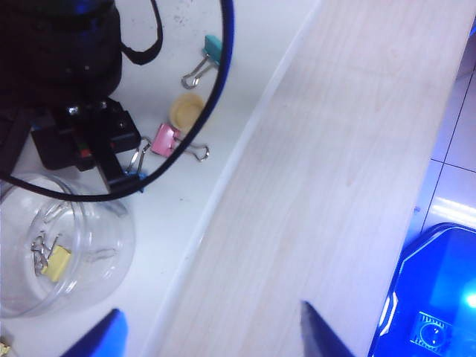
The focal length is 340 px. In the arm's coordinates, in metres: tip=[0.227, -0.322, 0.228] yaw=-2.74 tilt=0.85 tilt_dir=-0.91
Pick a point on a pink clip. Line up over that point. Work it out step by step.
Pink clip: at (164, 143)
Spot straight below the gripper: (302, 297)
Offset right in the image ≈ -0.103 m
Offset up in the image ≈ 0.122 m
Image right, in the arm's axes = (cos(yaw), sin(yaw)) = (cos(-2.74), sin(-2.74)) = (-0.920, -0.391)
Image up, in the arm's axes = (-sin(yaw), cos(yaw)) = (0.391, -0.920)
Move = offset right × image right + offset up × image up = -0.103 × (-0.920, -0.391) + 0.122 × (0.391, -0.920) = (0.142, -0.072) m
Goal = tip + move = (0.227, -0.322) + (0.142, -0.072) = (0.369, -0.394) m
Distance to move = √(0.142² + (-0.072)²) = 0.159 m
Lined up already (within 0.02 m)? 0.159 ≥ 0.02, so no
